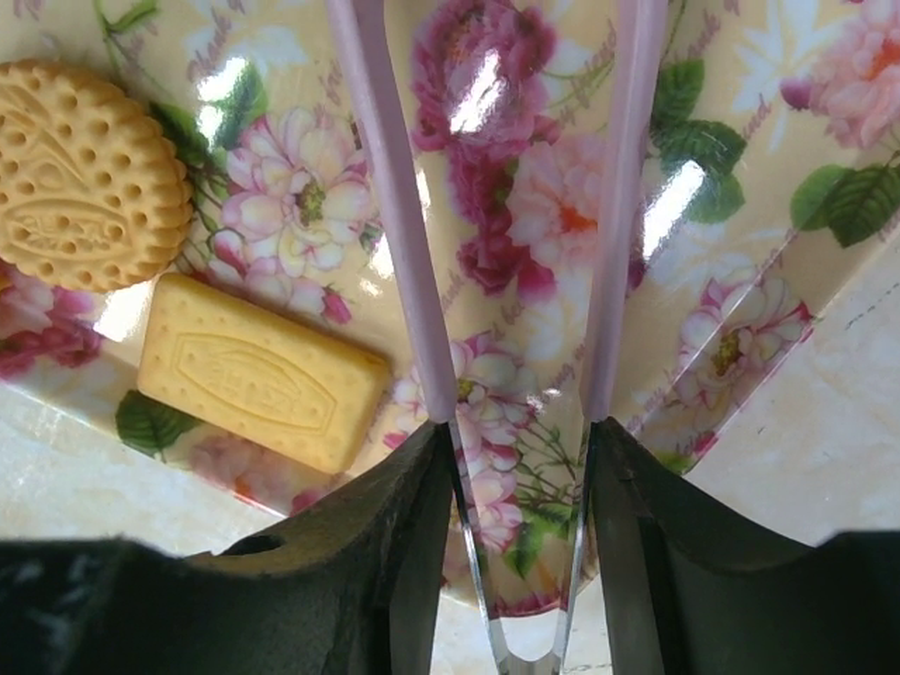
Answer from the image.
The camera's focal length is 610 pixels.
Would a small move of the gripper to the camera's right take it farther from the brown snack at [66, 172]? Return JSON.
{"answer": "yes"}

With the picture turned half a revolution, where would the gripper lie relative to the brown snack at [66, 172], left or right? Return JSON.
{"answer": "left"}

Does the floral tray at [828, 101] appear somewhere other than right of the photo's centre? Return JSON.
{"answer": "no"}

